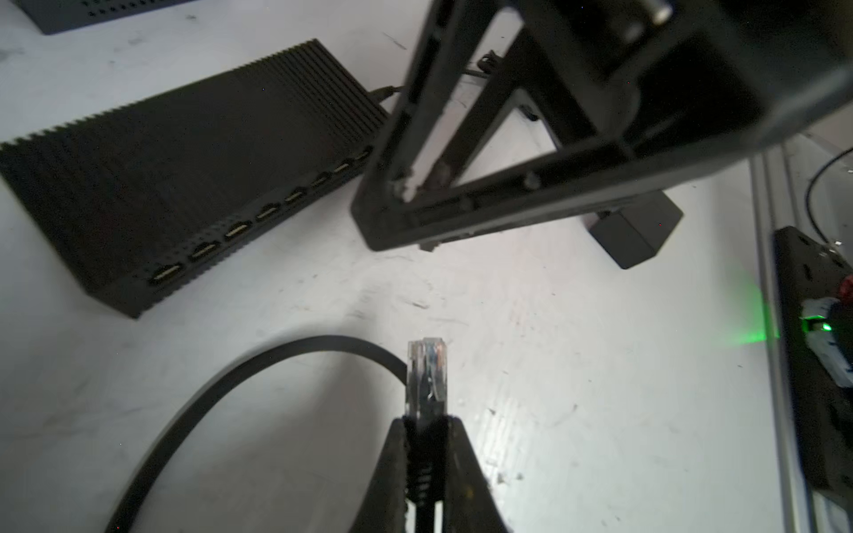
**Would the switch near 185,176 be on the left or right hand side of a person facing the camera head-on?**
Right

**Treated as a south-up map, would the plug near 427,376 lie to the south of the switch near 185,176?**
No

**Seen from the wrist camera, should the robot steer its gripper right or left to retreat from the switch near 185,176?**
Right

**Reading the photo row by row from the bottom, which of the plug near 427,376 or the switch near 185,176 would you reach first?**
The plug

